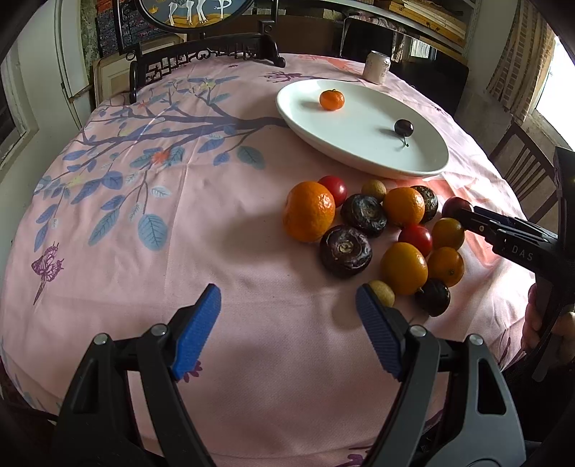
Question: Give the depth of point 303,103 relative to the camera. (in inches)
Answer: 11.6 inches

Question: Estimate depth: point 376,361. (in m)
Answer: 0.122 meters

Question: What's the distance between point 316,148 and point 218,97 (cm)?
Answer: 22.1 centimeters

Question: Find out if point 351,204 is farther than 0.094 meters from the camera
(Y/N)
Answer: Y

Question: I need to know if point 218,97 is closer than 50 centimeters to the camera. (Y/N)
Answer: Y

